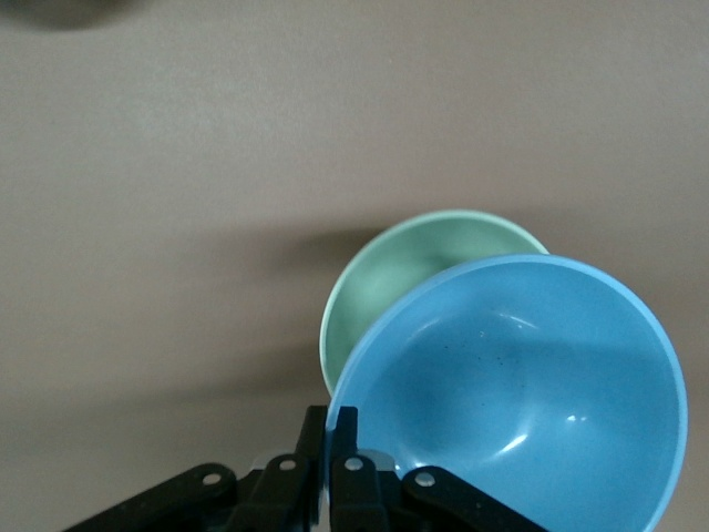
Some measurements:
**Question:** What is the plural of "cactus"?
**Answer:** The plural of "cactus" is "cacti" or "cactuses".

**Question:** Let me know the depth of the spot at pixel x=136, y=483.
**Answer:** I'd say 277 mm.

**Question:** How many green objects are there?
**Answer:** There is one green object.

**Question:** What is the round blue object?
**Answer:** A blue bowl

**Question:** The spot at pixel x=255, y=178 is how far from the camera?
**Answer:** Depth: 243 mm.

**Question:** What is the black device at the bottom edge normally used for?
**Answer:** It is a gripper, used for grasping and holding objects.

